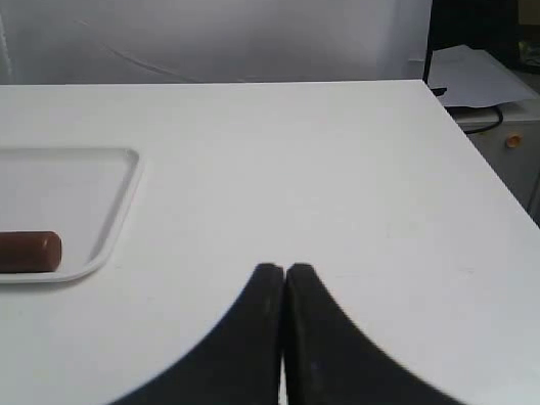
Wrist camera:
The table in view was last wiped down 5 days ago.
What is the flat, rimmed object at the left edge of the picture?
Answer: It is a pale, shallow tray with rounded corners.
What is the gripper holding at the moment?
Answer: Nothing
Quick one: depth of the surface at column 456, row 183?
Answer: 50.1 cm.
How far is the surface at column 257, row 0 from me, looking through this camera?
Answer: 71.2 cm.
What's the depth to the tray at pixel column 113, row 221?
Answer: 44.1 cm.
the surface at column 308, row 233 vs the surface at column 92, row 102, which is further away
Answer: The surface at column 92, row 102.
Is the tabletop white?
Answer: Yes, it is white.
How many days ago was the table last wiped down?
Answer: 5 days ago
